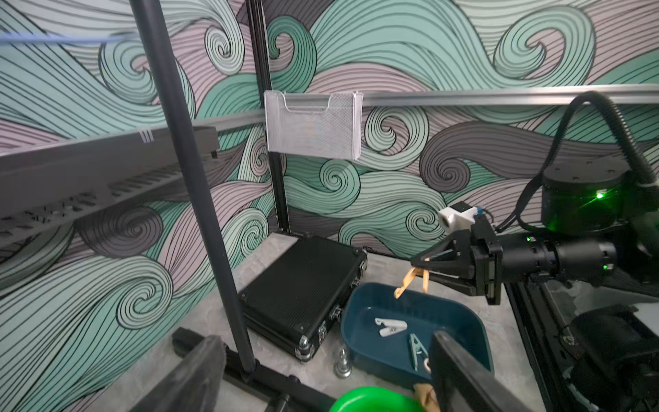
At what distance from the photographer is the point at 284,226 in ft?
2.908

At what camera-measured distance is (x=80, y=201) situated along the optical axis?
0.259 metres

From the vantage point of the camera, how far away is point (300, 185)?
2.665 feet

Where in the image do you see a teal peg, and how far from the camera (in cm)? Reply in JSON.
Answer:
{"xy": [417, 351], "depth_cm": 43.8}

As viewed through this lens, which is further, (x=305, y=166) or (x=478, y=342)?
(x=305, y=166)

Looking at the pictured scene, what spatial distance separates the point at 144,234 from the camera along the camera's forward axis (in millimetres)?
473

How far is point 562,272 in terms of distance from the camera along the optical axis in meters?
0.255

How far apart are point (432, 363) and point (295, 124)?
23.71 inches

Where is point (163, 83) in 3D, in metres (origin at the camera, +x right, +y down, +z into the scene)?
(-0.146, -0.107, 0.208)

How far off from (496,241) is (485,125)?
394mm

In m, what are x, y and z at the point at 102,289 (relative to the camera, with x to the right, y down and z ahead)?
(-0.408, 0.136, 0.421)

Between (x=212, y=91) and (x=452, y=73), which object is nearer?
(x=452, y=73)

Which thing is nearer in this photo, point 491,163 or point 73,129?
point 73,129

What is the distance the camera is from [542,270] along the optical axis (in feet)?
0.863

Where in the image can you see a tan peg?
(405, 282)

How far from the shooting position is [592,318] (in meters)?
0.336

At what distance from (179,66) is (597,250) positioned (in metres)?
0.715

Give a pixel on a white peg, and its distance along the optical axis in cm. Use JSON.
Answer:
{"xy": [390, 327], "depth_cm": 48.2}

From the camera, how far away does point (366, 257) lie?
2.012 ft

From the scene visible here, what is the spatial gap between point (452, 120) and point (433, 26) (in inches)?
7.64
